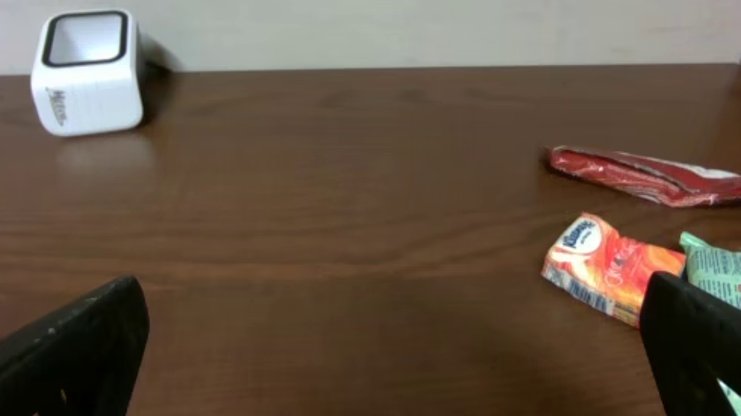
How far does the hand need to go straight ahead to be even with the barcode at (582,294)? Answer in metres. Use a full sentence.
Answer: Measured along the approach axis, the fingertips are short of the barcode at (582,294) by 0.169 m.
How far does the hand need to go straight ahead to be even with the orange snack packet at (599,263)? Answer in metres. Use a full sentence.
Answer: Measured along the approach axis, the fingertips are short of the orange snack packet at (599,263) by 0.176 m.
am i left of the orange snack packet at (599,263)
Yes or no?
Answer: Yes
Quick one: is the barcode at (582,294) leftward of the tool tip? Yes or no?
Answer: No
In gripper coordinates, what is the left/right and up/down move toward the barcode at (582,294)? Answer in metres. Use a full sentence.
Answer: In the gripper's own frame, pointing the fingers straight at the barcode at (582,294) calls for a shift of 0.121 m to the right and 0.143 m down.
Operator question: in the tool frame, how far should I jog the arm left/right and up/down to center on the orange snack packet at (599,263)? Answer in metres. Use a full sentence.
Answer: To center the orange snack packet at (599,263) on the tool axis, the gripper moves 0.131 m to the right and 0.126 m down.
